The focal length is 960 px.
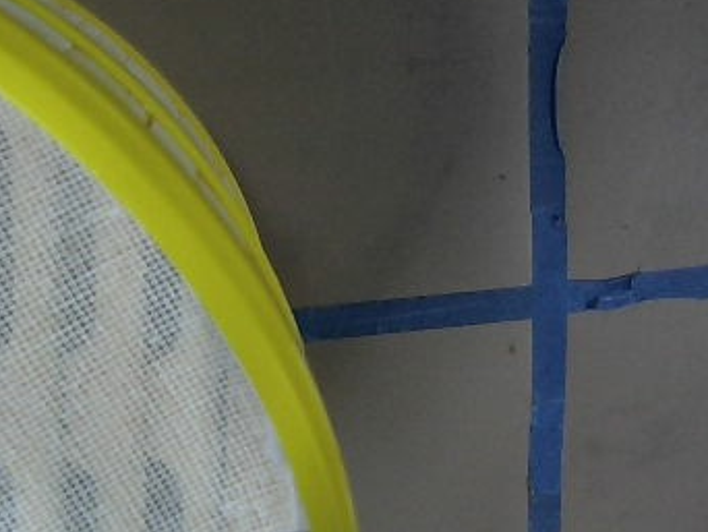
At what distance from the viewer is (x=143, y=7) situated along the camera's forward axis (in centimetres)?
23.4

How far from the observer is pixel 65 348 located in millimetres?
167

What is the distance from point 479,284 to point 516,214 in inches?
0.86

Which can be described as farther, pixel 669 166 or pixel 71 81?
pixel 669 166

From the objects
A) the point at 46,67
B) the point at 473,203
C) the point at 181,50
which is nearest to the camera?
the point at 46,67

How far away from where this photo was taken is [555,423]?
288 millimetres

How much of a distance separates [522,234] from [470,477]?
0.243 ft

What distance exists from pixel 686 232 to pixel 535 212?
4.4 centimetres

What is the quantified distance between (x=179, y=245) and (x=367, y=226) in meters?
0.146

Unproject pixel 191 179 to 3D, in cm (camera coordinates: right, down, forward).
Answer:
(-2.0, -1.1, 11.7)

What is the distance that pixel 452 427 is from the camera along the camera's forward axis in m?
0.283

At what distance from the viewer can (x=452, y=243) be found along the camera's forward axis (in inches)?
10.46

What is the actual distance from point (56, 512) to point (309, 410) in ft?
0.227

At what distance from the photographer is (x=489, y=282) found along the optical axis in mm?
271

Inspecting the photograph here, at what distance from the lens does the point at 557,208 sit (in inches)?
10.55

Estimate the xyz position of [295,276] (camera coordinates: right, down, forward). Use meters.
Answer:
(-0.016, 0.003, 0.261)

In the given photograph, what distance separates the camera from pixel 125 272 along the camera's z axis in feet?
0.535

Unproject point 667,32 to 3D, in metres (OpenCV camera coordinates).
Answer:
(0.081, -0.061, 0.259)

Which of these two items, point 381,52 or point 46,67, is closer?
point 46,67

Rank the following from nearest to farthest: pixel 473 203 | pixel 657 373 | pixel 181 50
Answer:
pixel 181 50 → pixel 473 203 → pixel 657 373

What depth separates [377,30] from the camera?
0.805 feet

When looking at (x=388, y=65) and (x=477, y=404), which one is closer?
(x=388, y=65)

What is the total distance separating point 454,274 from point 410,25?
0.224 feet
